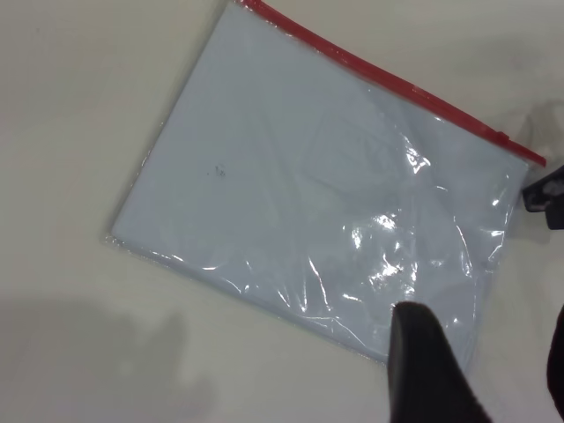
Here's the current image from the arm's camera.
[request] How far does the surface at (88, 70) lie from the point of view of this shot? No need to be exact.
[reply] 16 in from the camera.
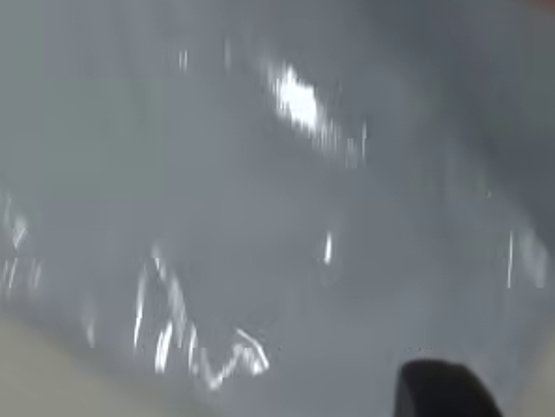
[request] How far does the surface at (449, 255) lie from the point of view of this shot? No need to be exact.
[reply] 19 in from the camera.
